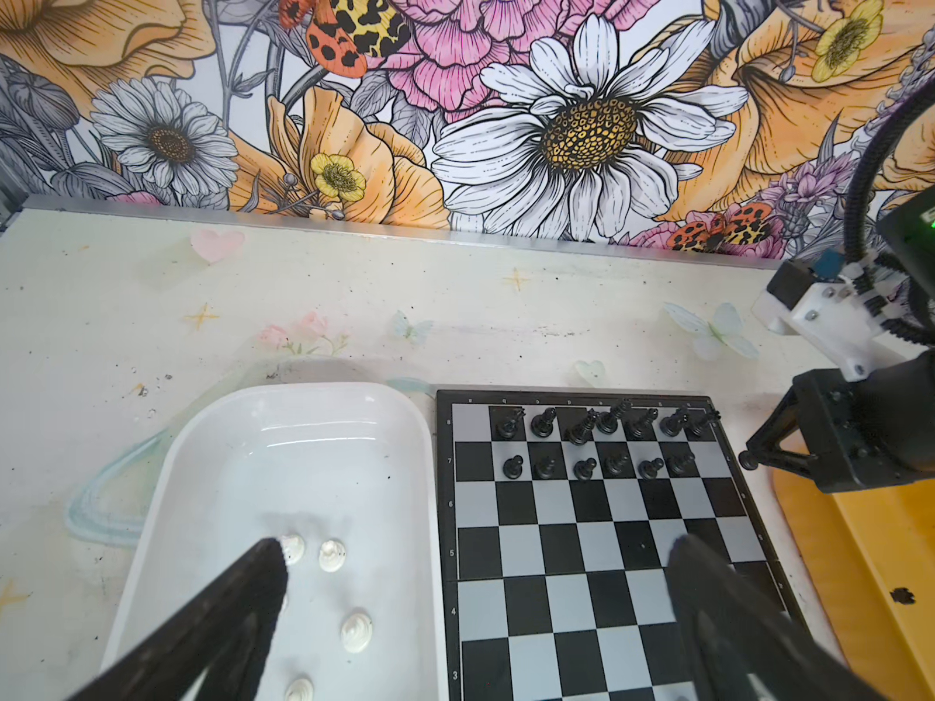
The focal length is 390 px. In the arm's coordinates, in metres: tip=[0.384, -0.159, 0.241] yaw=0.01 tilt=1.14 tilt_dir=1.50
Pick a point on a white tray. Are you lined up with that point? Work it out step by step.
White tray: at (295, 413)
Where the gripper would land if lowered vertically: (422, 630)
Gap right in the picture ≈ -0.106 m
Gap up in the picture ≈ 0.126 m
Picture right, in the arm's axes = (cos(yaw), sin(yaw)) = (cos(0.01), sin(0.01)) = (1.000, 0.010)
Picture up, in the arm's axes = (-sin(yaw), cos(yaw)) = (-0.010, 1.000)
Move = gap right × picture right + gap up × picture up = -0.106 × (1.000, 0.010) + 0.126 × (-0.010, 1.000) = (-0.107, 0.125) m
New position = tip + move = (0.384, -0.159) + (-0.107, 0.125) = (0.277, -0.034) m
Length of the move = √((-0.107)² + 0.125²) = 0.165 m
Lined up (within 0.02 m)? 0.165 ≥ 0.02, so no
